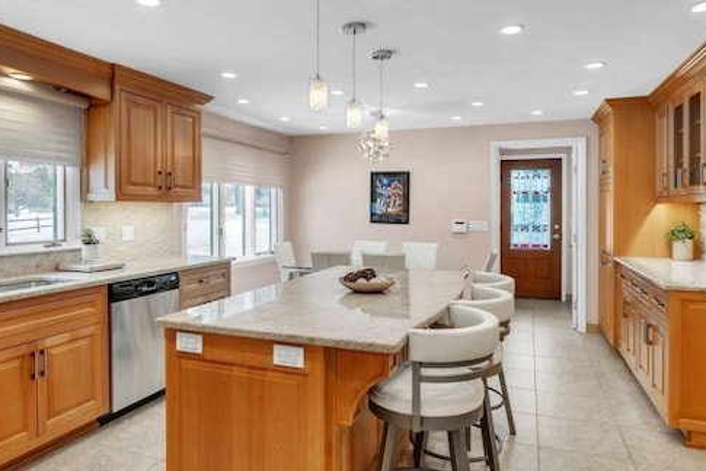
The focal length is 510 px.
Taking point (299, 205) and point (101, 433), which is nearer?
point (101, 433)

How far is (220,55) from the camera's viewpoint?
3334 millimetres

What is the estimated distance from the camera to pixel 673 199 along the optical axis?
428 cm

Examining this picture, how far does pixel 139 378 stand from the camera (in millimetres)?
3339

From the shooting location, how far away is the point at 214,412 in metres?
2.00

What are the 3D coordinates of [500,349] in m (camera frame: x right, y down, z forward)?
(0.77, 0.60, 2.76)

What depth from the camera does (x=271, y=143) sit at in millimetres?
6425

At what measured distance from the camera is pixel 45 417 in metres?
2.68

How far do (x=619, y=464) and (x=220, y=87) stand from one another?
379 cm

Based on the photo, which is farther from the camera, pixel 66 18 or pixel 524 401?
pixel 524 401

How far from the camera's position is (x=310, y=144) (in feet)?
22.6

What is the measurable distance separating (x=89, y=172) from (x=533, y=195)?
616 centimetres

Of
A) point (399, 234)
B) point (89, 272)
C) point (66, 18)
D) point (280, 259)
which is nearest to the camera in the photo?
point (66, 18)

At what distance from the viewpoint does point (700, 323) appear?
3.08 m

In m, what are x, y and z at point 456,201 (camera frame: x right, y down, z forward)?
(1.26, -0.43, 6.36)

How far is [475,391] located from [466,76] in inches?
105

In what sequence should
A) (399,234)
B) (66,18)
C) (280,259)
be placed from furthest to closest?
(399,234) → (280,259) → (66,18)

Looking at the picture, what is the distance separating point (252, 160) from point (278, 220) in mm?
1107

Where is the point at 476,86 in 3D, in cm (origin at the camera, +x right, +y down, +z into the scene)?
(103, -125, 430)

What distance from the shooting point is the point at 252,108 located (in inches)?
200

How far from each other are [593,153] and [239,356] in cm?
516

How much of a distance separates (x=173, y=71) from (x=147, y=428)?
2.49m

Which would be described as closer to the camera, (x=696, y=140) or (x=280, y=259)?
(x=696, y=140)
